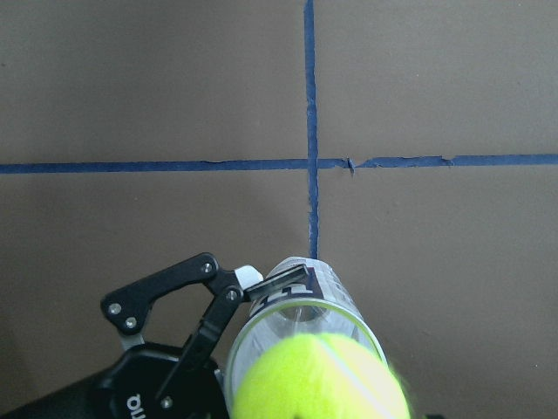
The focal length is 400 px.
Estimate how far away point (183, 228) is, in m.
0.40
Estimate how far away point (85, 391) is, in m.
0.18
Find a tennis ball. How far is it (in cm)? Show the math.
Position in the image: (323, 375)
Edges: (245, 376), (393, 376)
Span in pixels = 393 - 245 = 148 px
Real span ≈ 5.2 cm
Depth = focal length * real span / span in pixels = 400 * 5.2 / 148 = 14.1 cm
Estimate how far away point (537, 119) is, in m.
0.39
